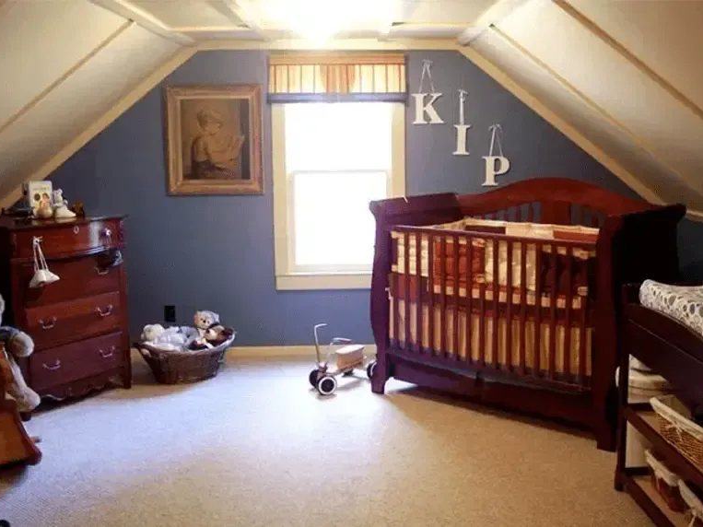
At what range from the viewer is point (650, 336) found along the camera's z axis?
2595 millimetres

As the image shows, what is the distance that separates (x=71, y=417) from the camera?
3.73 meters

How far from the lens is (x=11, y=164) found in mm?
4048

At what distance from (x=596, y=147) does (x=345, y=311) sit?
1.73 metres

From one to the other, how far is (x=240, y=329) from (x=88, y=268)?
3.61 ft

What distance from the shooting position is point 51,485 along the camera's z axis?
3.00 m

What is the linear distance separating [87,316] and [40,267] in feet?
1.23

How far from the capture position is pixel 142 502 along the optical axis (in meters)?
2.84

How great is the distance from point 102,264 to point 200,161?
91 cm

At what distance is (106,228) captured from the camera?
4.01m

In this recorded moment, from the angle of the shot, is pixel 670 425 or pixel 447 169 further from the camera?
pixel 447 169

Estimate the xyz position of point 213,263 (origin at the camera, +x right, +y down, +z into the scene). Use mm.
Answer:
(-818, -3, 4717)

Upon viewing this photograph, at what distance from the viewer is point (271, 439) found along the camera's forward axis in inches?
134

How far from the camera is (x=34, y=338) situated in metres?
3.71

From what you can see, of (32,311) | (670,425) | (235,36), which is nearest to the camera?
(670,425)

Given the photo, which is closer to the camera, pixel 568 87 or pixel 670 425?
pixel 670 425

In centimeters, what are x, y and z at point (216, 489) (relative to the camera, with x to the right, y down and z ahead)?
(-50, 83, 293)

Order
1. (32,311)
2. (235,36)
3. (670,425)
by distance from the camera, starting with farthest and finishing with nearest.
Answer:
(235,36), (32,311), (670,425)

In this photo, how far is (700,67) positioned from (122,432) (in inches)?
107

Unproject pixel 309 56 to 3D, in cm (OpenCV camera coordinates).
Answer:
(-24, -117, 453)

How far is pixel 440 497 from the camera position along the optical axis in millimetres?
2850

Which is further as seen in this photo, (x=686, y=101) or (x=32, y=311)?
(x=32, y=311)

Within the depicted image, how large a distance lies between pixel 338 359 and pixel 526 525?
68.2 inches
